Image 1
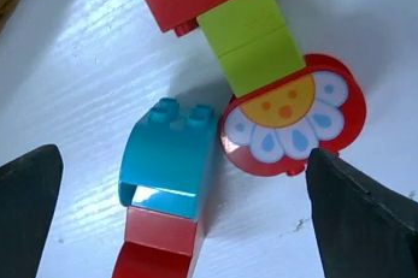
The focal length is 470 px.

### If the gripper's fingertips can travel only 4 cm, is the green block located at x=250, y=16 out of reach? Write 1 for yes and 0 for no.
1

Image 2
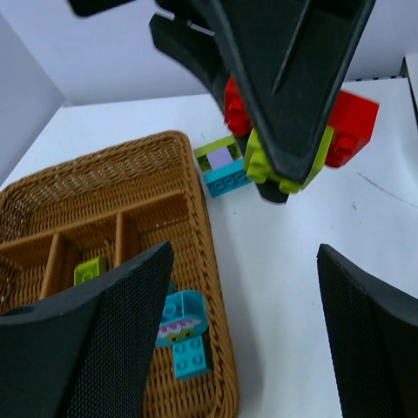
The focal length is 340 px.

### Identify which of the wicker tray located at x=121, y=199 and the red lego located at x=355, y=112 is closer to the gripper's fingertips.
red lego

